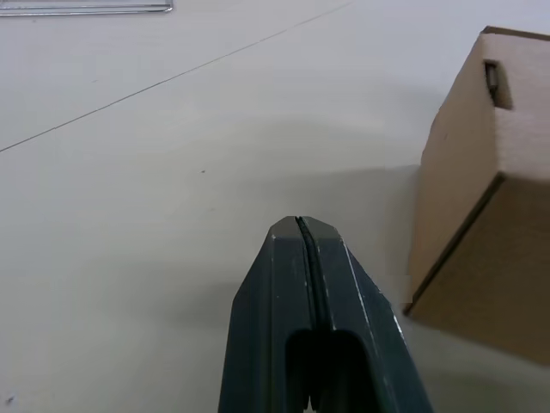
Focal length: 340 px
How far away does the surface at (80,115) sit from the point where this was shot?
19.5 cm
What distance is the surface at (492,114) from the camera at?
8.6 cm
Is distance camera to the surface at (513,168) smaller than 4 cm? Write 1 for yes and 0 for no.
0
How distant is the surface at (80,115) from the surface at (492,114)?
20.1 cm
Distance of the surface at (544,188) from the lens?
6.7 cm
